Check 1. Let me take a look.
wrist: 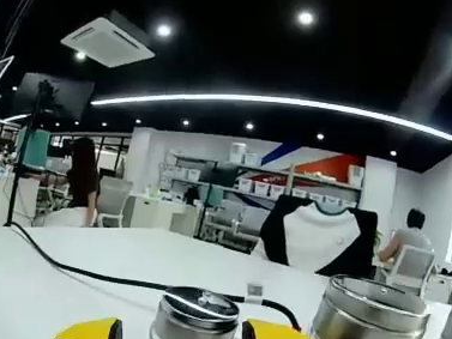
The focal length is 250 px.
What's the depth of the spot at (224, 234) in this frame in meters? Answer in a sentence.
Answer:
The distance from the camera to the spot at (224, 234) is 4.17 m.
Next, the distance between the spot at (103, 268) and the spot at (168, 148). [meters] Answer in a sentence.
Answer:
Taking depth into account, the spot at (103, 268) and the spot at (168, 148) are 5.24 m apart.
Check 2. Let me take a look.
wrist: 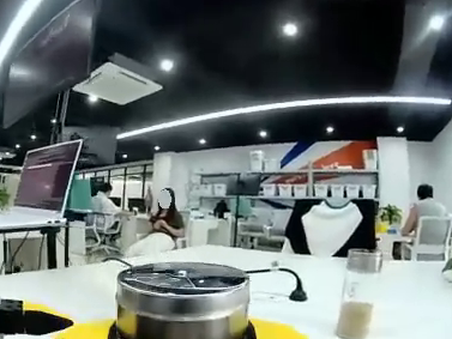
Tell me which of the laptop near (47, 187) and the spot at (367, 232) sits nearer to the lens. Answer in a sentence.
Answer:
Looking at the laptop near (47, 187) and the spot at (367, 232), the camera sits closer to the laptop near (47, 187).
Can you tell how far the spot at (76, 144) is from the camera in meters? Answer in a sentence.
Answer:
Looking through the camera, the spot at (76, 144) is about 0.65 m away.
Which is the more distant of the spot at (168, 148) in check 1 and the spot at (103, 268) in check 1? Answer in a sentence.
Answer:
Between the spot at (103, 268) in check 1 and the spot at (168, 148) in check 1, the one that lies farther from the camera is the spot at (168, 148) in check 1.
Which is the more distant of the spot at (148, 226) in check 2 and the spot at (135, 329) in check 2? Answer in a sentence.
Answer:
From the camera's viewpoint, the farther of the spot at (148, 226) in check 2 and the spot at (135, 329) in check 2 is the spot at (148, 226) in check 2.
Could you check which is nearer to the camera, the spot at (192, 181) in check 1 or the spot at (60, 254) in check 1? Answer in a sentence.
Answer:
In the comparison between the spot at (192, 181) in check 1 and the spot at (60, 254) in check 1, the closer to the camera is the spot at (60, 254) in check 1.
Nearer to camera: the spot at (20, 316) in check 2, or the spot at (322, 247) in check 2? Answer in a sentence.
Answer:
Between the spot at (322, 247) in check 2 and the spot at (20, 316) in check 2, the nearer to the camera turns out to be the spot at (20, 316) in check 2.
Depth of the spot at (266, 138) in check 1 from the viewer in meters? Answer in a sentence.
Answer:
The spot at (266, 138) in check 1 has a depth from the camera of 5.51 m.
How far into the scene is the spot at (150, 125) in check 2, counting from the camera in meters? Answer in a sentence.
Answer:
The estimated depth of the spot at (150, 125) in check 2 from the camera is 4.98 m.
